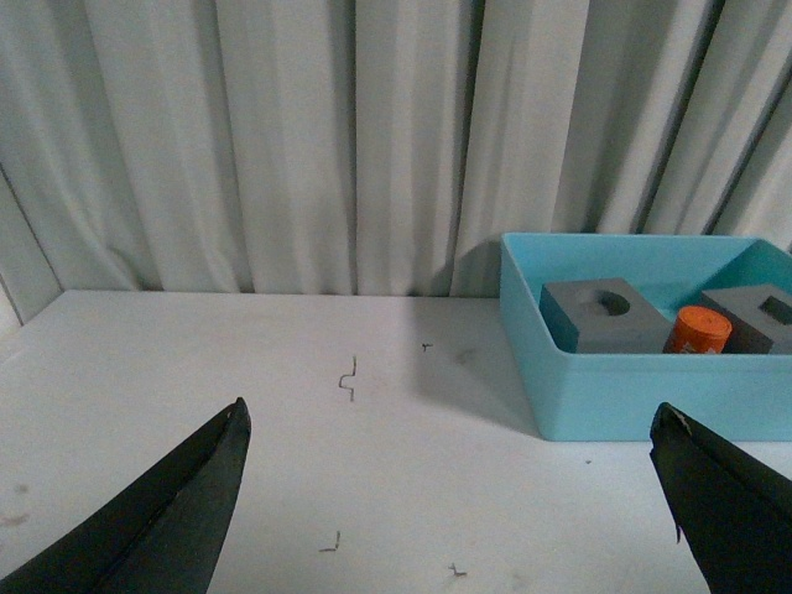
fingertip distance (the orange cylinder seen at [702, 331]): 0.438 meters
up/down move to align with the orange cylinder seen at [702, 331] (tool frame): 0.175 meters down
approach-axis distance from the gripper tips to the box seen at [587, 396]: 0.233 meters
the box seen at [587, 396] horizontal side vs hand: right
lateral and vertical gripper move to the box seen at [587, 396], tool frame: 0.148 meters right; 0.197 meters down
